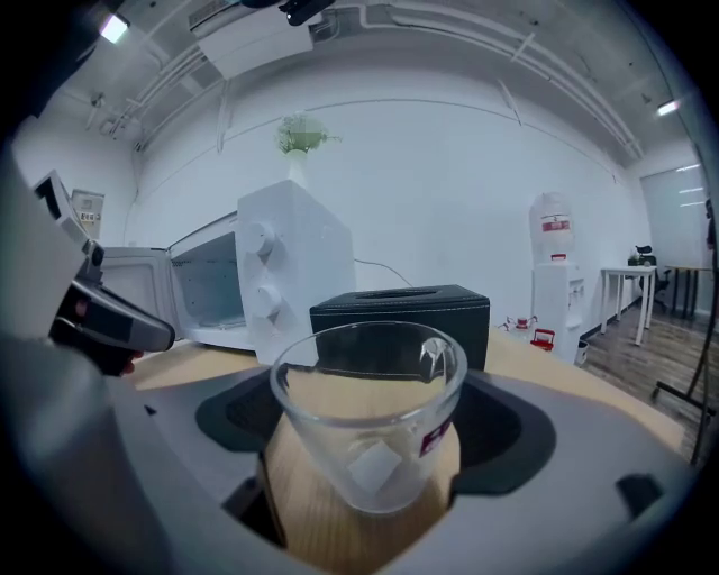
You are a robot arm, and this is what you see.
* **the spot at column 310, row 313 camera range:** 7.8 inches
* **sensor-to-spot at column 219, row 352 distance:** 11.3 inches
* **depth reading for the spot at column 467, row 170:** 29.9 inches
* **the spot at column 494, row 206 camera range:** 31.0 inches
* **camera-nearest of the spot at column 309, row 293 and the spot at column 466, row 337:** the spot at column 466, row 337
